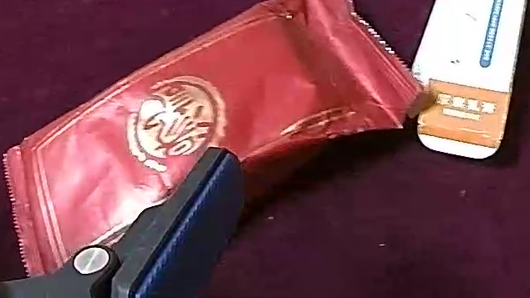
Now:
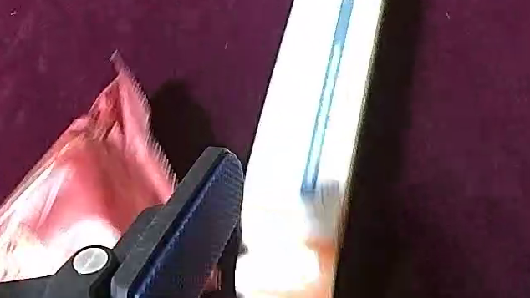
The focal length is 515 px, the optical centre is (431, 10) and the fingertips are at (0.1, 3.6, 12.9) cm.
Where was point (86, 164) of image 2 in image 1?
[275, 34]
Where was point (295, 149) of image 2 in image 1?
[471, 41]
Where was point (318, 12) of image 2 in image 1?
out of view
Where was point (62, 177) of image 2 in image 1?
[246, 42]
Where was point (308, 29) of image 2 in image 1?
out of view
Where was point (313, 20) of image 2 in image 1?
out of view
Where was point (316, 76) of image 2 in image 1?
out of view
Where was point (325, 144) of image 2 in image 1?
[496, 42]
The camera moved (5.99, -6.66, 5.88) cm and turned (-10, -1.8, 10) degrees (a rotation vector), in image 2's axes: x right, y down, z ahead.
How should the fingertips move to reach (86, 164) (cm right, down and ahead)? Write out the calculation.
Same point in image 1: (275, 34)
Lens distortion: too large to triangulate
Estimated depth ≈ 13.9 cm
Right of the camera ≈ -11.6 cm
Down from the camera ≈ 5.2 cm
From the fingertips = (right, down, depth) - fingertips = (-11.6, 5.2, 13.9) - (0.1, 3.6, 12.9) = (-11.7, 1.6, 1.0) cm
Between the fingers? no
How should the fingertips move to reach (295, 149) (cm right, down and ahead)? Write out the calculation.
Same point in image 1: (471, 41)
Lens distortion: small
Without the rotation = (471, 41) rotated by (10, 1.8, -10) degrees = (485, -58)
Shift in y = -58 - 149 = -207 px
Pixels from centre = -58 - 10 = -68 px
Depth = (focal length * move down - pixels from centre * move ahead) / shift = (515 * (-6.66) - (-68) * 5.88) / (-207) = (-3429.9 - (-399.84)) / (-207) = -3030.06 / (-207) = 14.6 cm
Right of the camera ≈ -4.1 cm
Down from the camera ≈ 4.1 cm
From the fingertips = (right, down, depth) - fingertips = (-4.1, 4.1, 14.6) - (0.1, 3.6, 12.9) = (-4.2, 0.5, 1.7) cm
Between the fingers? no
